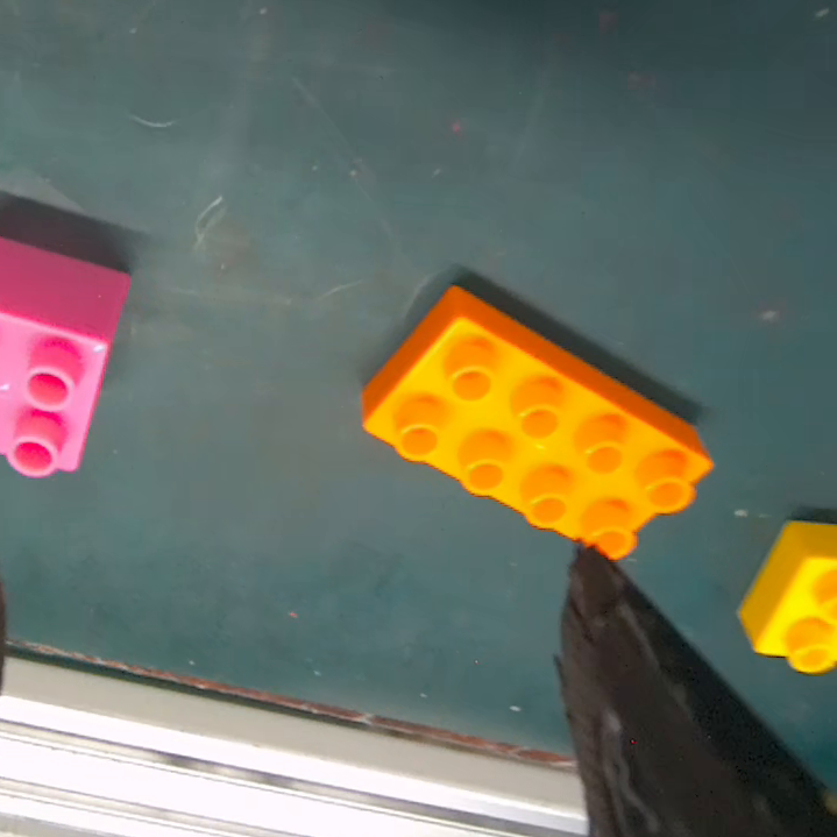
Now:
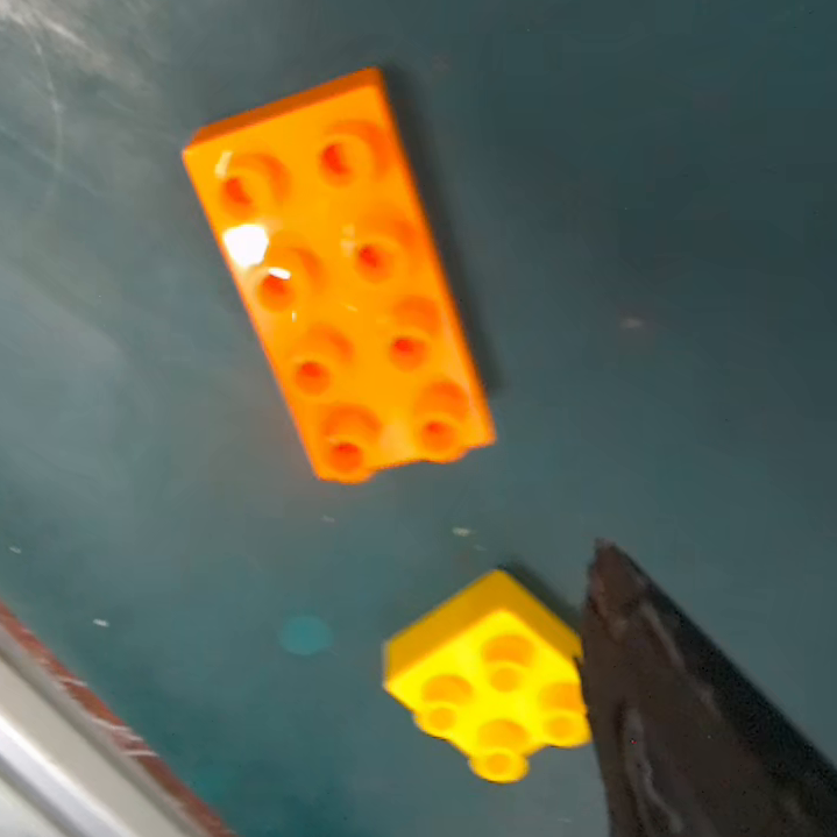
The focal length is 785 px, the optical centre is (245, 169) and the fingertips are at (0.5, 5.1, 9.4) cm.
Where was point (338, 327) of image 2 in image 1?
[549, 462]
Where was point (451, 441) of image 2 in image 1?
[680, 490]
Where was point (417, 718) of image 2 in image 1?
[793, 664]
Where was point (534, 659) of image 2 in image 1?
out of view
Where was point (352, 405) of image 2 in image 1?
[596, 501]
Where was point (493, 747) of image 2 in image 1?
out of view
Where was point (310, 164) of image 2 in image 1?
[452, 392]
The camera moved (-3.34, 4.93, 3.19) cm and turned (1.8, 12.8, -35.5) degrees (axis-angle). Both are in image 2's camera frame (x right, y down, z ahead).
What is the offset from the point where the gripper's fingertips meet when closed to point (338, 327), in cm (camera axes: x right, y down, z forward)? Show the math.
Match in image 1: (549, 462)
Lens distortion: small
Without the rotation = (549, 462) rotated by (-1.8, -12.8, 35.5) degrees = (149, 548)
Shift in y = 548 - 327 = 221 px
Pixels from centre = 548 - 169 = 379 px
Depth = (focal length * move down - pixels from centre * move ahead) / shift = (785 * 4.93 - 379 * 3.19) / 221 = (3870.05 - 1209.01) / 221 = 2661.04 / 221 = 12.0 cm
Right of the camera = (x - centre x) * depth / focal length = (338 - 245) * 12.0 / 785 = 1.4 cm
Down from the camera = (y - centre y) * depth / focal length = (327 - 169) * 12.0 / 785 = 2.4 cm
Offset = (right, down, depth) - fingertips = (1.4, 2.4, 12.0) - (0.5, 5.1, 9.4) = (0.9, -2.7, 2.6) cm
Between the fingers? no
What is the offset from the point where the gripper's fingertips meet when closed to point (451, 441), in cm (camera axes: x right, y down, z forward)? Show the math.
Match in image 1: (680, 490)
Lens distortion: small
Without the rotation = (680, 490) rotated by (-1.8, -12.8, 35.5) degrees = (235, 632)
Shift in x = 235 - 451 = -216 px
Pixels from centre = 235 - 245 = -10 px
Depth = (focal length * move right - pixels from centre * move ahead) / shift = (785 * (-3.34) - (-10) * 3.19) / (-216) = (-2621.9 - (-31.9)) / (-216) = -2590 / (-216) = 12.0 cm
Right of the camera: about 3.1 cm
Down from the camera: about 3.9 cm
Offset = (right, down, depth) - fingertips = (3.1, 3.9, 12.0) - (0.5, 5.1, 9.4) = (2.6, -1.2, 2.6) cm
Between the fingers? no
